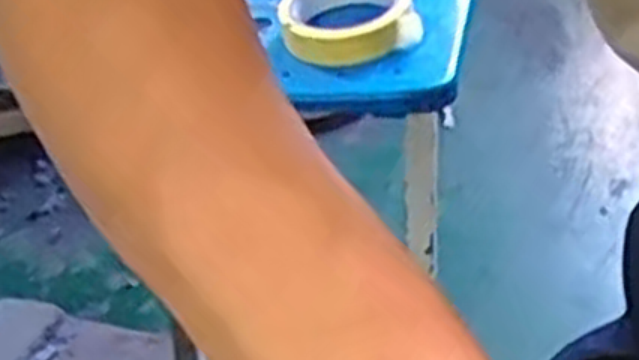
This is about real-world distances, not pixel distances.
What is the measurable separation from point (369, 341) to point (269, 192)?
5.1 cm

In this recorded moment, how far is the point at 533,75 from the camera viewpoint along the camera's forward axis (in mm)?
1892

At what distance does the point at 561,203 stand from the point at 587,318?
236 millimetres

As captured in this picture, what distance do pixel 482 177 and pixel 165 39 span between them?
1370 mm

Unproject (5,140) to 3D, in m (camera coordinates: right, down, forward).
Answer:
(-0.505, -0.063, 1.806)

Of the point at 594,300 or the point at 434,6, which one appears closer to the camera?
the point at 434,6

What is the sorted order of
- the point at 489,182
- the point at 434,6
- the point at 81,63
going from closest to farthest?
the point at 81,63
the point at 434,6
the point at 489,182

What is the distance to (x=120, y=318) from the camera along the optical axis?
157.7 centimetres

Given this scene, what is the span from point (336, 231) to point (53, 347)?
1088 millimetres

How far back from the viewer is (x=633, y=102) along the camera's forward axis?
5.725 ft

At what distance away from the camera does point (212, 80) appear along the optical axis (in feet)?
0.996

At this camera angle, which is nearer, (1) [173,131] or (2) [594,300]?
(1) [173,131]

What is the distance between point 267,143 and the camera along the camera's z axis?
0.958 feet

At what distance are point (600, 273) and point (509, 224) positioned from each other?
0.560ft

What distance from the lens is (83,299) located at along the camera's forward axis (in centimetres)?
158.0

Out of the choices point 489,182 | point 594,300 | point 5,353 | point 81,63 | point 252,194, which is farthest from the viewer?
point 489,182

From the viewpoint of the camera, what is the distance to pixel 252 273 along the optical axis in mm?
274

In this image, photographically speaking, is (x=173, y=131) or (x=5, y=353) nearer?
(x=173, y=131)

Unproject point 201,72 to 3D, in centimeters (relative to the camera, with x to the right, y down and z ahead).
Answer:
(-3.2, -2.9, 30.4)

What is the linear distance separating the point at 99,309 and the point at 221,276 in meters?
1.339

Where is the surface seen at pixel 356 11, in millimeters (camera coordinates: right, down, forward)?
(27, -124, 804)

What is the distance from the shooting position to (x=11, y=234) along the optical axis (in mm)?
1710

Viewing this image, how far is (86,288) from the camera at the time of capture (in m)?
1.590
